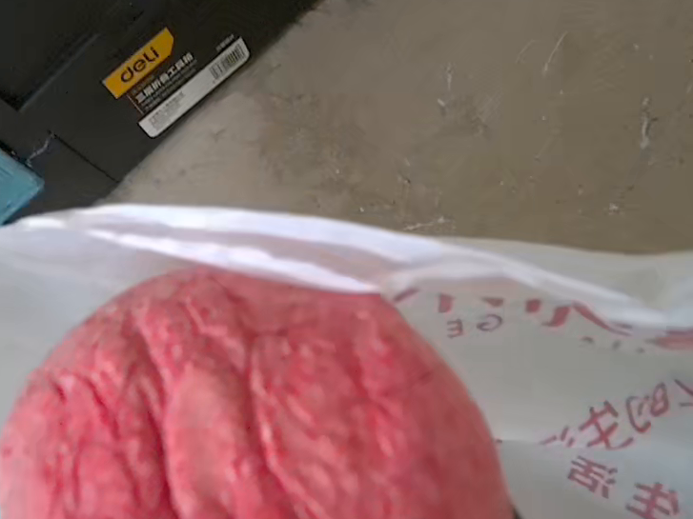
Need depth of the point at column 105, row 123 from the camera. Around 37.4 cm.
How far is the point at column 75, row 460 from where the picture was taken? It's about 7.1 cm away.
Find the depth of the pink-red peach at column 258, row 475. 7.2 cm, roughly.
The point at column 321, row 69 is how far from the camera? Maybe 41.0 cm.
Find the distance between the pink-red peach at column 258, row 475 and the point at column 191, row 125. Somewhere around 38.3 cm.
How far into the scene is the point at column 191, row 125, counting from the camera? Roughly 42.6 cm.
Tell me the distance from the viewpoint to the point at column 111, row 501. It's about 7.0 cm away.
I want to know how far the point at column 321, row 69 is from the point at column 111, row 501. It's about 36.7 cm.
